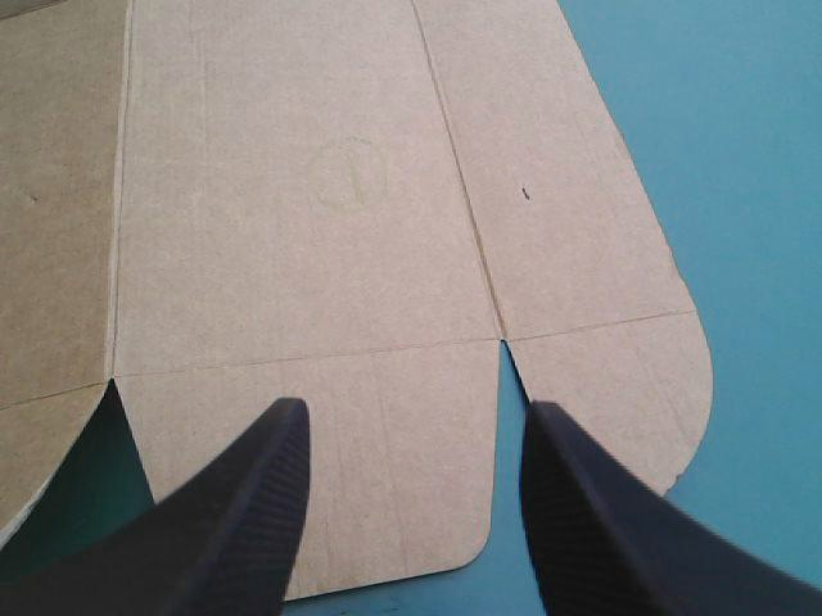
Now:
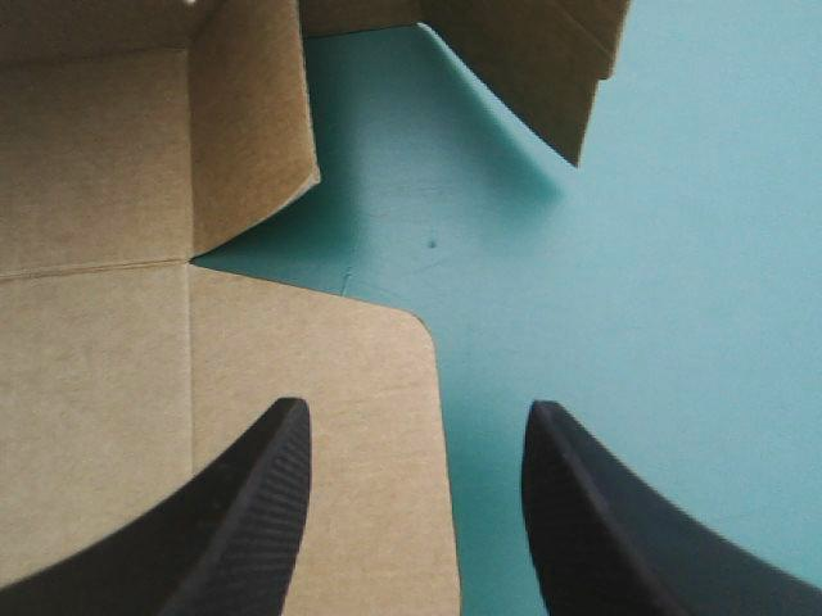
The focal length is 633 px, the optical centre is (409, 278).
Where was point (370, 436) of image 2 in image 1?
[369, 438]
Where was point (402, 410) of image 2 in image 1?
[397, 419]
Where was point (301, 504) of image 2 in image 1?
on the gripper
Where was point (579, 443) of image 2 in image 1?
on the gripper
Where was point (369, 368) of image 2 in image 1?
[372, 385]
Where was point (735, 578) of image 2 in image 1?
on the gripper
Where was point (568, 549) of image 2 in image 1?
on the gripper
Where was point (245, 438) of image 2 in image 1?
on the gripper
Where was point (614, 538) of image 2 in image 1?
on the gripper
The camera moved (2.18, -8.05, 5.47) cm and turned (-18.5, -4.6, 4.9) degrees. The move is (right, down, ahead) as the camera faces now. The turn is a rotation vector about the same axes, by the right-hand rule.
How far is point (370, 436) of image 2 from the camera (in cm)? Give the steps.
Same point in image 1: (369, 438)
Lens distortion: small
With the camera's turn undone = (369, 438) rotated by (18.5, 4.6, -4.9) degrees = (425, 231)
Parallax in y = 231 - 436 = -205 px
Pixels from centre = 231 - 278 = -47 px
Depth = (focal length · move down - pixels from centre · move ahead) / parallax = (633 · (-8.05) - (-47) · 5.47) / (-205) = (-5095.65 - (-257.09)) / (-205) = -4838.56 / (-205) = 23.6 cm
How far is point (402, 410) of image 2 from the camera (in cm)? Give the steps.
Same point in image 1: (397, 419)
Lens distortion: small
With the camera's turn undone = (397, 419) rotated by (18.5, 4.6, -4.9) degrees = (451, 211)
Parallax in y = 211 - 410 = -199 px
Pixels from centre = 211 - 278 = -67 px
Depth = (focal length · move down - pixels from centre · move ahead) / parallax = (633 · (-8.05) - (-67) · 5.47) / (-199) = (-5095.65 - (-366.49)) / (-199) = -4729.16 / (-199) = 23.8 cm
